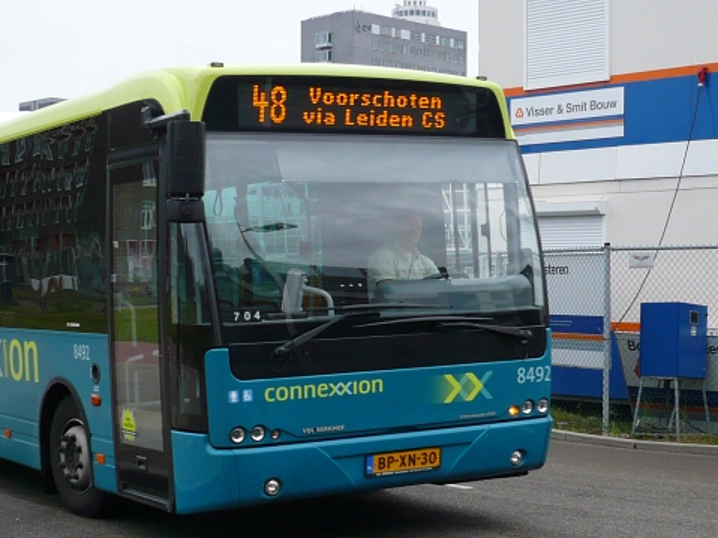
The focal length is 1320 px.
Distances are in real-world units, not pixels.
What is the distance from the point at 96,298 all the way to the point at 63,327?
27.0 inches

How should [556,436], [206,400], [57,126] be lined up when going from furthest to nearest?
1. [556,436]
2. [57,126]
3. [206,400]

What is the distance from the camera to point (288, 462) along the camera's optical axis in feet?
25.3

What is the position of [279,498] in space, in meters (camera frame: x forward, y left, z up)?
(7.71, 0.46, -1.33)

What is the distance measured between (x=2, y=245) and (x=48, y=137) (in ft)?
4.02

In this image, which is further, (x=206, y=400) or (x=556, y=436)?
(x=556, y=436)

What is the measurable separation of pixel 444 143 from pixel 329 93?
86 centimetres

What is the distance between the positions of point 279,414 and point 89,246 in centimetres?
215

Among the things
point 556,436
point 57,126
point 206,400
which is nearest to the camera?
point 206,400

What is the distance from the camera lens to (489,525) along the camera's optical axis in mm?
8885

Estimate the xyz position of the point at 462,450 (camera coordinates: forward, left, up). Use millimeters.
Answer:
(8333, -644, -1133)

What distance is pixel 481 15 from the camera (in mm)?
18879

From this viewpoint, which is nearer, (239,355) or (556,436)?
(239,355)

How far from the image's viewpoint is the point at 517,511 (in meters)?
9.44

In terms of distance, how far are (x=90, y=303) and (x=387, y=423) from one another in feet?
7.49

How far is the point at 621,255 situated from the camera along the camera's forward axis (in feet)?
54.9

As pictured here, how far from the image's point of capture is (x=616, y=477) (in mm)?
11580

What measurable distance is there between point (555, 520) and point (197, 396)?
284 centimetres

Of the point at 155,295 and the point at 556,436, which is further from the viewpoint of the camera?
the point at 556,436

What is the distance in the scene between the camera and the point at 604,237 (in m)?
17.1

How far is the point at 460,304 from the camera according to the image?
327 inches

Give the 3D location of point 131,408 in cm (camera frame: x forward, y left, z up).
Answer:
(836, 145, -89)

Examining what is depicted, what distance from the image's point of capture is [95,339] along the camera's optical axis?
8.86m
